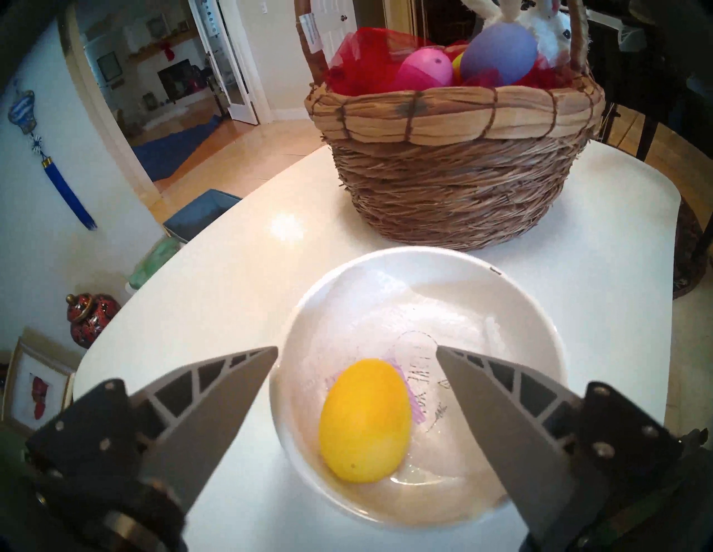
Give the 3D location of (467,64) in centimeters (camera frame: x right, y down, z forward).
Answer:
(7.5, -14.1, 16.0)

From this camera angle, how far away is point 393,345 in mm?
170

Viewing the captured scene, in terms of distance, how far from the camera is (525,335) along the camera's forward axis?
5.24 inches

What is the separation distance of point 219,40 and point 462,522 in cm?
402.4

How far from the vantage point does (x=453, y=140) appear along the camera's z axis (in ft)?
0.459

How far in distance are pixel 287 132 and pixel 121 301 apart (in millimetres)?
2295

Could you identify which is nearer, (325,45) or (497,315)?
(497,315)

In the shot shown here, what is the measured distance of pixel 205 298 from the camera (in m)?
0.238

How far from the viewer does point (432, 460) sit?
0.126 meters

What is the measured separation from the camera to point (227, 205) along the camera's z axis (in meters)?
1.391

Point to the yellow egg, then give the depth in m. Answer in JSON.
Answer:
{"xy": [362, 420], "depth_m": 0.106}

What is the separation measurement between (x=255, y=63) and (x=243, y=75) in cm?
21.1

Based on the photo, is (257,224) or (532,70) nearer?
(532,70)

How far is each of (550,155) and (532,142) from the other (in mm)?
25

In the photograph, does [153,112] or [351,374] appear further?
[153,112]

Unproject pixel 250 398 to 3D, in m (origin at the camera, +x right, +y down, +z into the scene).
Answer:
(-0.038, 0.044, 0.093)

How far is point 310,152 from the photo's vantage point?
2249mm

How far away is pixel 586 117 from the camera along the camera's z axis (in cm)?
13.2
